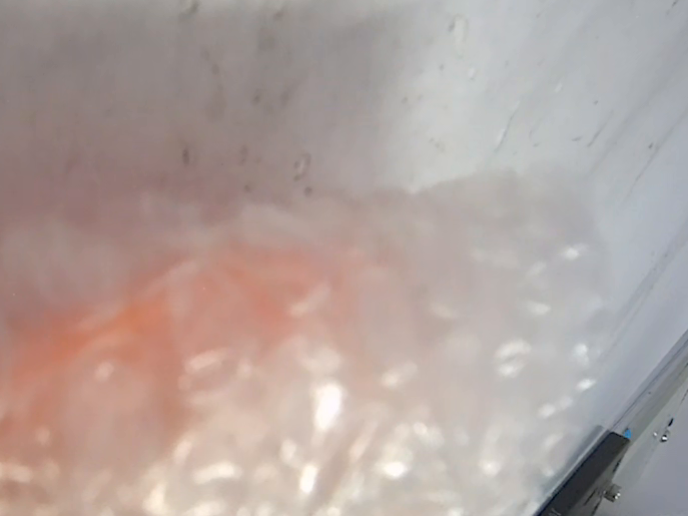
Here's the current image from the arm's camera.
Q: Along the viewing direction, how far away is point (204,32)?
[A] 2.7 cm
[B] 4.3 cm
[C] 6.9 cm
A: [C]
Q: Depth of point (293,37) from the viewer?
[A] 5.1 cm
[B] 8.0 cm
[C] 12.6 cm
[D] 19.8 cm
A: [B]
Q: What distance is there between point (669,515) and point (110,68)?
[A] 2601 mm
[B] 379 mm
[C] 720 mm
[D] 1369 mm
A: [C]
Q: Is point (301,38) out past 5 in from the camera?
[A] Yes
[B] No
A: [B]
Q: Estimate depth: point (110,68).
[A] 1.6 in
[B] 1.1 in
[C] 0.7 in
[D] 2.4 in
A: [D]
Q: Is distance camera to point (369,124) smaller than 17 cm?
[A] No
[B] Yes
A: [B]
